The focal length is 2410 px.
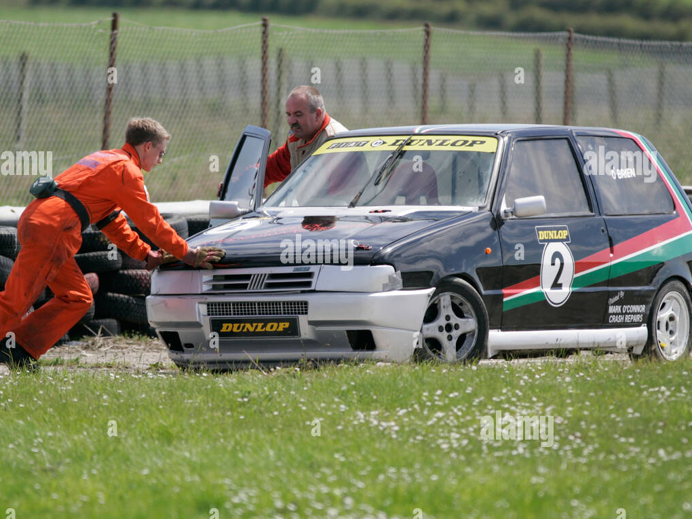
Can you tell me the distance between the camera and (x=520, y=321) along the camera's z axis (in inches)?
623

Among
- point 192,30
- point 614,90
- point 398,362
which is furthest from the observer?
point 614,90

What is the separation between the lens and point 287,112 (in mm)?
19462

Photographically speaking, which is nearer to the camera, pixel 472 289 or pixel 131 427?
pixel 131 427

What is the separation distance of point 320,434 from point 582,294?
5228 millimetres

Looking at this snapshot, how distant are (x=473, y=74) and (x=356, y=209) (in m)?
37.1

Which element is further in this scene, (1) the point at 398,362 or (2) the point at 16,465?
(1) the point at 398,362

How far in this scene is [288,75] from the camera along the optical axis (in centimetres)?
3280

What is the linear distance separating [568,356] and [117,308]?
525 cm

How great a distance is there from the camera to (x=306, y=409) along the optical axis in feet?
40.7

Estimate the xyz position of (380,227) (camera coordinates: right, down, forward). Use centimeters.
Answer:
(22, -20, 1516)

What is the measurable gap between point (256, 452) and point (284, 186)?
707 centimetres

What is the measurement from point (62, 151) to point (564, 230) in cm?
1757

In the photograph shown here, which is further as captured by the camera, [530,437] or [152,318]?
[152,318]

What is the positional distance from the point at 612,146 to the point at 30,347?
15.1ft

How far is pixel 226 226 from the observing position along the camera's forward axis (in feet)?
54.4

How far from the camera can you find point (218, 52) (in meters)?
29.5

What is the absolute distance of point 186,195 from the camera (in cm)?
3177

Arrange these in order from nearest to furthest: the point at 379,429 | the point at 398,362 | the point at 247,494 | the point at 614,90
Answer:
1. the point at 247,494
2. the point at 379,429
3. the point at 398,362
4. the point at 614,90

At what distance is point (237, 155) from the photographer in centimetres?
1833

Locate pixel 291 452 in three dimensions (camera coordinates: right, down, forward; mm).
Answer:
(-245, 868, 10810)

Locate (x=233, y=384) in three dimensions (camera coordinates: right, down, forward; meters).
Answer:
(-0.64, 0.71, 13.64)

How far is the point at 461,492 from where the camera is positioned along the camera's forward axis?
960 cm
